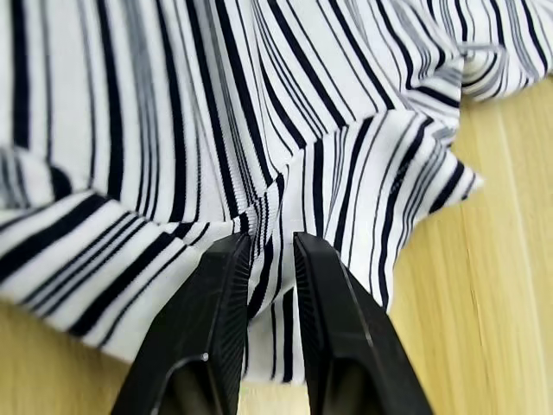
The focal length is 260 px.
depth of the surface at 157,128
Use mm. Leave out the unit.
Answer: 94
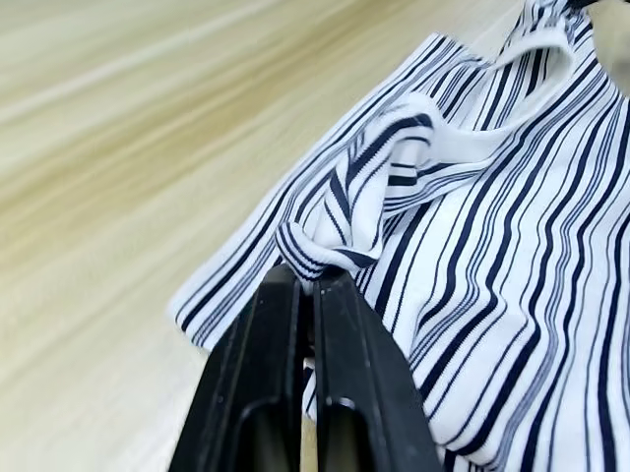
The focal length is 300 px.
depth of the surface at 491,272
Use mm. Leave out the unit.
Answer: 133
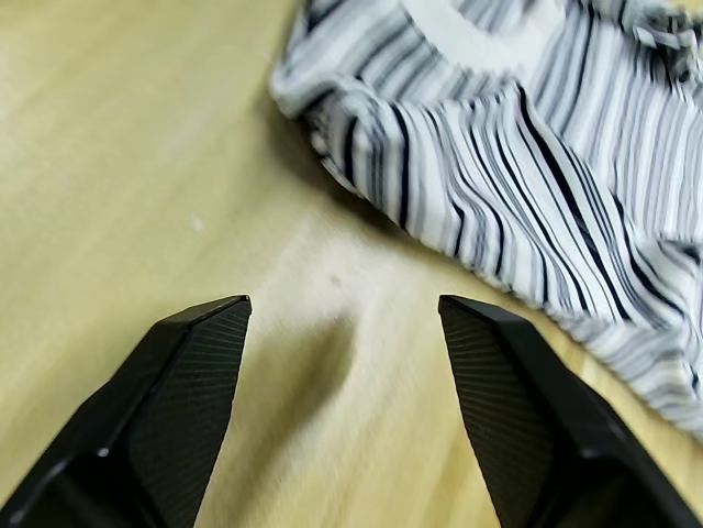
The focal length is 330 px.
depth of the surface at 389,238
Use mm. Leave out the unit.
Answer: 134
